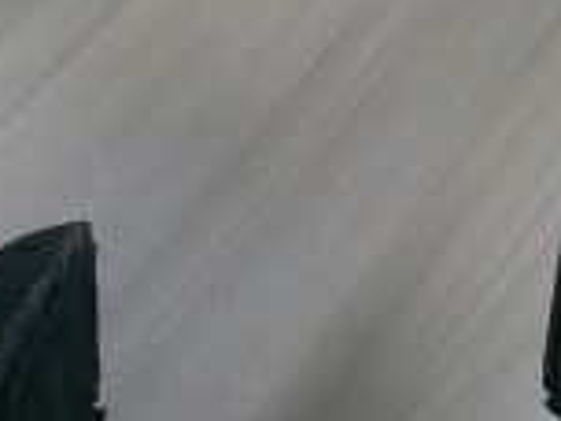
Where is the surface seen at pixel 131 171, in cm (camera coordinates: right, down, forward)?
(-3.3, -0.8, 17.3)

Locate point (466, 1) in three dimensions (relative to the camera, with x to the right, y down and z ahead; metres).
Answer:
(0.045, -0.050, 0.195)

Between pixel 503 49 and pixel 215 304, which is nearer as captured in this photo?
pixel 215 304

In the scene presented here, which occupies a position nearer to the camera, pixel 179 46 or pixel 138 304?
pixel 138 304

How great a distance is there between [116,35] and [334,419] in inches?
3.95

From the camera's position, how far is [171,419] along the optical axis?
0.153 m

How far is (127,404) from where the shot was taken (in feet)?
0.505

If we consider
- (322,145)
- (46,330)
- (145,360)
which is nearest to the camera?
(46,330)

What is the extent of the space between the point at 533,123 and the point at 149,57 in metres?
0.089

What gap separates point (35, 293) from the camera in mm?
82

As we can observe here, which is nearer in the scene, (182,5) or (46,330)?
(46,330)

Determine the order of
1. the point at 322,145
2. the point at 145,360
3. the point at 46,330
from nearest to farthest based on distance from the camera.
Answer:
the point at 46,330
the point at 145,360
the point at 322,145

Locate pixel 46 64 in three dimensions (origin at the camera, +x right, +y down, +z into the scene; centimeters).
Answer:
(-5.4, -3.4, 18.3)

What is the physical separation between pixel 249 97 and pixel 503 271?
6.7 centimetres

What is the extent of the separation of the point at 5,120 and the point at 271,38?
6.4 centimetres

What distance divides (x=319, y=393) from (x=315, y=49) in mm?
79

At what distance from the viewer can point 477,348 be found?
16.2 centimetres

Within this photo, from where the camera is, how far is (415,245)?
17.0 centimetres

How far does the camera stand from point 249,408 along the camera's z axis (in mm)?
155

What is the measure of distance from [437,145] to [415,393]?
5.5 cm

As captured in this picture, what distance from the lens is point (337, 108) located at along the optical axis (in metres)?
0.182

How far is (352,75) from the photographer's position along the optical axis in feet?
0.608

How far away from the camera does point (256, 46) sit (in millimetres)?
187
